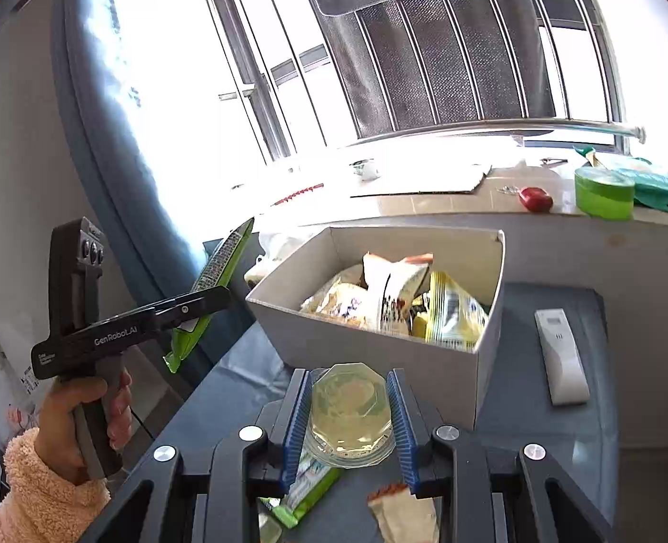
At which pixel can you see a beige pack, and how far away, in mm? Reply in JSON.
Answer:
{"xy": [407, 521], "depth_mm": 166}

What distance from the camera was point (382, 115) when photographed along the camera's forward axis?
0.782m

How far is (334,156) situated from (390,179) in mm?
343

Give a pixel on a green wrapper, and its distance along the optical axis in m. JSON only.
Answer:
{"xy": [304, 492], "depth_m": 0.216}

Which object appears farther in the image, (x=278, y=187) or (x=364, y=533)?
(x=278, y=187)

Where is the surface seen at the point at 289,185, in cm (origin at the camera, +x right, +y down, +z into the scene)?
(-15.4, -30.0, 98.4)

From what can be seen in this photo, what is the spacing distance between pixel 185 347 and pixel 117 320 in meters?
0.062

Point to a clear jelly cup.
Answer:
(349, 411)

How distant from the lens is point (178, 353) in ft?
0.642

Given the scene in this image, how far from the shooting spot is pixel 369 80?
0.732m

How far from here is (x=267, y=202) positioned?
86.4cm

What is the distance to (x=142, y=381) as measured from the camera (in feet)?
2.783

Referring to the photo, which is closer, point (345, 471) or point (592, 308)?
point (345, 471)

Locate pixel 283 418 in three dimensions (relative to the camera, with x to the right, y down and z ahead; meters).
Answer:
(-0.016, 0.044, 0.080)

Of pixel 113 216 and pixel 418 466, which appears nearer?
pixel 418 466

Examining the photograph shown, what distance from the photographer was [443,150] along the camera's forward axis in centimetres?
76.0

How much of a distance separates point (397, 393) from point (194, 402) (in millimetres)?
416

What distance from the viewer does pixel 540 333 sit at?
291mm

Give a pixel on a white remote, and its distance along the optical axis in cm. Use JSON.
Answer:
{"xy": [562, 354], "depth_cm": 23.7}

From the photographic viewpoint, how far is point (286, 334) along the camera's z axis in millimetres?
342

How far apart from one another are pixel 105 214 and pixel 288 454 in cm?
80.1
